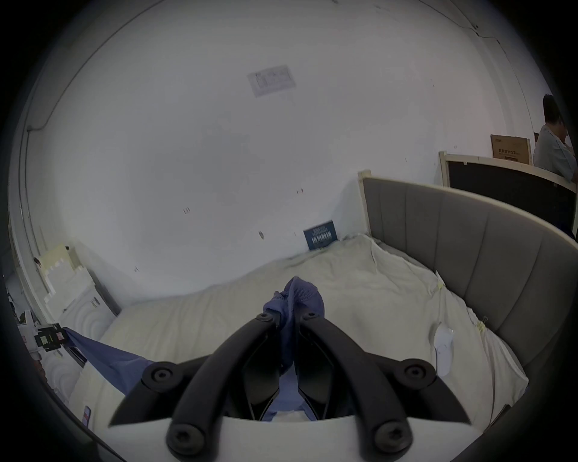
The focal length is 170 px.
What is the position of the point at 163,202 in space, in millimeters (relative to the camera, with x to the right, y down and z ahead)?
(-718, -165, 795)

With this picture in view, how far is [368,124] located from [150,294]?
6.136ft

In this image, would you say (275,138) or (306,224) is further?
(306,224)

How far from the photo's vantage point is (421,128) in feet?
2.673

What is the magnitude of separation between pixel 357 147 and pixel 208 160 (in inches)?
31.68

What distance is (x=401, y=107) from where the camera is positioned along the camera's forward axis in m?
0.759

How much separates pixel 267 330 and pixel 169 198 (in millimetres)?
1002

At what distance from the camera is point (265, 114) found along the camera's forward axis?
72.8 centimetres

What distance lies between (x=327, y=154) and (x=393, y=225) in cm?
48.7

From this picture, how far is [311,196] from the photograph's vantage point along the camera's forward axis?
2.937 ft

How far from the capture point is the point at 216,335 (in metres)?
0.553

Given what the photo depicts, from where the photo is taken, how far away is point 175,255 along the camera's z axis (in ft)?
2.943

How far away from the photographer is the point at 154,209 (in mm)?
797

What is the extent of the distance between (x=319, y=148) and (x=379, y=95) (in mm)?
565

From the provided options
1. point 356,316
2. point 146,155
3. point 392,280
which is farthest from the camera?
point 146,155

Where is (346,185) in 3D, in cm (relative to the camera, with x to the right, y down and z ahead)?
(31.8, -25.8, 89.7)

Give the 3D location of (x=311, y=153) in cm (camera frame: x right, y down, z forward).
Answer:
(11.3, -40.2, 82.1)

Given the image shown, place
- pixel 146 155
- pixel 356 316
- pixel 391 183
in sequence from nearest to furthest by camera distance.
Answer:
pixel 356 316 → pixel 391 183 → pixel 146 155

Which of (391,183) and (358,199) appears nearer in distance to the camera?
(391,183)

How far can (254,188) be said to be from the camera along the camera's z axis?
846mm

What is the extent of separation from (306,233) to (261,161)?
1.509ft

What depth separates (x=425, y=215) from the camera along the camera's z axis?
1.385ft

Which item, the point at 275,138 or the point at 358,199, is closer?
the point at 275,138
